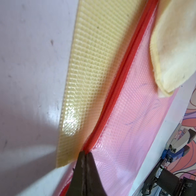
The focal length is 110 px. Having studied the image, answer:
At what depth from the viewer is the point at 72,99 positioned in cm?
7.4

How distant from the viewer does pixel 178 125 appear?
52.7cm

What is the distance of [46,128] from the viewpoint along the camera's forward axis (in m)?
0.069

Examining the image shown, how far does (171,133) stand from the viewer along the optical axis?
0.466 meters

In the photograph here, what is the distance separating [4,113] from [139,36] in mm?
101

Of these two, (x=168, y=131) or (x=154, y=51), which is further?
(x=168, y=131)

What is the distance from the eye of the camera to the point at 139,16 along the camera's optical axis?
3.35 inches

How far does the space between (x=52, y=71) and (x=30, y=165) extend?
6.2 cm

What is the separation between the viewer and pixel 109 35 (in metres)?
0.073

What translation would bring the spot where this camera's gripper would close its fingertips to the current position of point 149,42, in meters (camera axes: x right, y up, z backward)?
(0.054, 0.092, -0.001)

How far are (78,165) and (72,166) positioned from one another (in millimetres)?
30

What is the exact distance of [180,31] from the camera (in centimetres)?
10.1

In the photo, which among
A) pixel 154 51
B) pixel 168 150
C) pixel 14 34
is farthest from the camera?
pixel 168 150

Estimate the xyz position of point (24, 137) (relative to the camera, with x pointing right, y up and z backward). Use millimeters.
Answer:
(-44, -22, -61)

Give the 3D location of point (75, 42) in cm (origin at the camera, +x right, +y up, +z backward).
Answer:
(-1.3, 2.9, -6.0)

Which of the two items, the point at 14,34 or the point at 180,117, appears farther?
the point at 180,117

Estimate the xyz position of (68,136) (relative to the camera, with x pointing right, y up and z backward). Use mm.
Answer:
(-24, -29, -85)

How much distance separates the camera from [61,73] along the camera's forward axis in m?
0.061

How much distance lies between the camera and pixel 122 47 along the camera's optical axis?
0.273 ft

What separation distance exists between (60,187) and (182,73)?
164 millimetres

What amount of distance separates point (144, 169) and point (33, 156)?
330 millimetres

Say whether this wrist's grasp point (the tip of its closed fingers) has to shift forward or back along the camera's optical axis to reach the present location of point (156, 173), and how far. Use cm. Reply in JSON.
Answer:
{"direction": "forward", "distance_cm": 32.2}

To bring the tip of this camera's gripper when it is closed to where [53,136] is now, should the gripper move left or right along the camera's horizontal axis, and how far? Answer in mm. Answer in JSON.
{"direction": "left", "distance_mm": 19}

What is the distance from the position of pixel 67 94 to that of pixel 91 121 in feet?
0.123

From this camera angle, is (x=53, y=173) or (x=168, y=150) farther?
(x=168, y=150)

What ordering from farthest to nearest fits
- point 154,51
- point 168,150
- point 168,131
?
1. point 168,150
2. point 168,131
3. point 154,51

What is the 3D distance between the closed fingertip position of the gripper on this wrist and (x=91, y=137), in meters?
0.018
